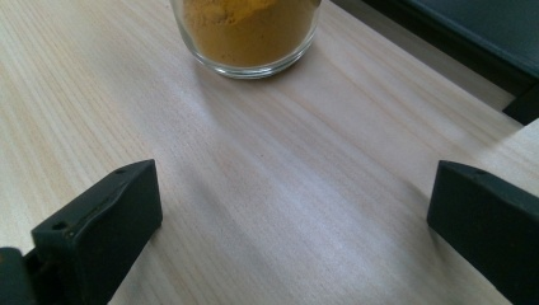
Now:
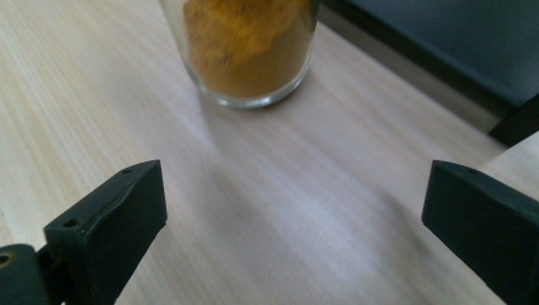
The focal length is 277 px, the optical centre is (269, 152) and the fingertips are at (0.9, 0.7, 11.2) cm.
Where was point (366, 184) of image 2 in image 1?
[374, 161]
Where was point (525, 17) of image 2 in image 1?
out of view
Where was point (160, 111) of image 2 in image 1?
[152, 81]
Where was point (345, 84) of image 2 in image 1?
[350, 58]
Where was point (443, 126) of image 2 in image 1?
[454, 103]
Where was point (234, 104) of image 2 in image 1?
[232, 74]
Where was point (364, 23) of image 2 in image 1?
out of view
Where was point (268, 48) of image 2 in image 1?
[273, 4]
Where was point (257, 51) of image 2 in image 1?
[260, 6]
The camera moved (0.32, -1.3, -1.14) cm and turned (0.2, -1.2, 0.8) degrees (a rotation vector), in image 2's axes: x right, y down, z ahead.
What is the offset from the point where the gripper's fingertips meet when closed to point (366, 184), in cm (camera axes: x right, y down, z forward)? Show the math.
Same point in image 1: (374, 161)
Lens distortion: small
With the camera's turn undone = (374, 161) rotated by (-0.2, 1.2, -0.8) degrees = (381, 161)
Parallax in y = 161 - 184 = -23 px
Pixels from centre = 161 - 152 = 9 px
Depth = (focal length * move down - pixels from centre * move ahead) / parallax = (277 * (-1.3) - 9 * (-1.14)) / (-23) = (-360.1 - (-10.26)) / (-23) = -349.84 / (-23) = 15.2 cm
Right of the camera = (x - centre x) * depth / focal length = (366 - 269) * 15.2 / 277 = 5.3 cm
Down from the camera = (y - centre y) * depth / focal length = (184 - 152) * 15.2 / 277 = 1.8 cm
From the fingertips = (right, down, depth) - fingertips = (5.3, 1.8, 15.2) - (0.9, 0.7, 11.2) = (4.4, 1.1, 4.0) cm
Would closing now pinch that exact spot? no
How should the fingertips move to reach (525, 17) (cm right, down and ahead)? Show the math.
Same point in image 1: out of view, so can't triangulate
Estimated depth ~ 18.6 cm
Right of the camera = (x - centre x) * depth / focal length = (525 - 269) * 18.6 / 277 = 17.2 cm
Down from the camera = (y - centre y) * depth / focal length = (17 - 152) * 18.6 / 277 = -9.1 cm
From the fingertips = (right, down, depth) - fingertips = (17.2, -9.1, 18.6) - (0.9, 0.7, 11.2) = (16.3, -9.8, 7.4) cm
Would closing now pinch that exact spot? no
